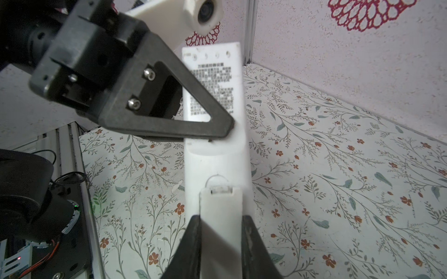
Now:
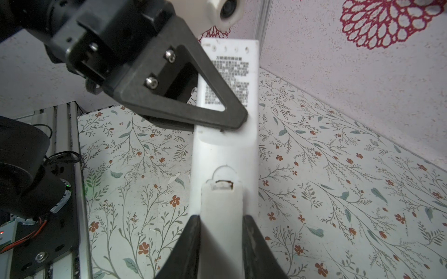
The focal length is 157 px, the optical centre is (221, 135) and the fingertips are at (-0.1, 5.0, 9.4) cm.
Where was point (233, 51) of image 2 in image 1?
[214, 57]
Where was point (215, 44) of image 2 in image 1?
[195, 52]
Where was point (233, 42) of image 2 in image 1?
[213, 47]
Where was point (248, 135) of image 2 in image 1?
[237, 141]
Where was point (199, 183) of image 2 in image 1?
[192, 195]
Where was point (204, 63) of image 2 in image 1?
[184, 76]
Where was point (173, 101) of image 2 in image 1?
[157, 119]
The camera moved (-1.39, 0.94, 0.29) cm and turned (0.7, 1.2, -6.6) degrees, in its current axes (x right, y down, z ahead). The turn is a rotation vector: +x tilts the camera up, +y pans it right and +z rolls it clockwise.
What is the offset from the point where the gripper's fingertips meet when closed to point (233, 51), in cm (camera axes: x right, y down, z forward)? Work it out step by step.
Same point in image 1: (214, 57)
Lens distortion: small, but non-square pixels can throw off triangulation
Depth ~ 12.5 cm
Right of the camera ~ 1.0 cm
Down from the camera ~ -6.3 cm
Offset = (right, down, depth) - fingertips = (1.0, -6.3, 12.5) - (-0.1, 5.0, 9.4) = (1.1, -11.3, 3.1) cm
Between the fingers? no
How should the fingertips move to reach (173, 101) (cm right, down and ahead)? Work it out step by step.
Same point in image 1: (157, 119)
Lens distortion: small
Without the rotation = (157, 119) rotated by (-0.7, -1.2, 6.6) degrees = (155, 113)
Shift in x = 155 - 173 = -18 px
Pixels from centre = 155 - 221 = -66 px
Depth = (focal length * move right - pixels from centre * move ahead) / shift = (157 * (-1.39) - (-66) * 0.29) / (-18) = (-218.23 - (-19.14)) / (-18) = -199.09 / (-18) = 11.1 cm
Right of the camera = (x - centre x) * depth / focal length = (173 - 221) * 11.1 / 157 = -3.4 cm
Down from the camera = (y - centre y) * depth / focal length = (101 - 135) * 11.1 / 157 = -2.4 cm
Offset = (right, down, depth) - fingertips = (-3.4, -2.4, 11.1) - (-0.1, 5.0, 9.4) = (-3.3, -7.4, 1.7) cm
Between the fingers? no
